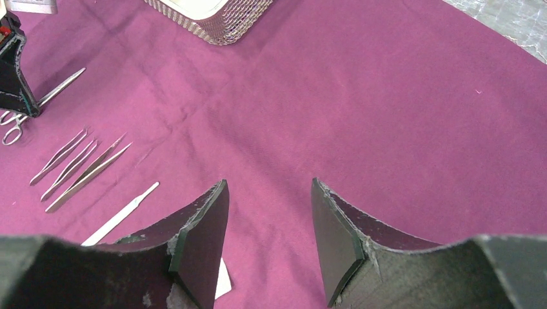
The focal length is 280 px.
(1) Distance from the jaw tips to the small tweezers at (71, 168) along the approach axis, in m? Roughly is fine.
Solution: 0.12 m
(2) How far must the arm move sideways so the gripper is aligned with the small tweezers at (71, 168), in m? Roughly is fine.
Solution: Left 0.25 m
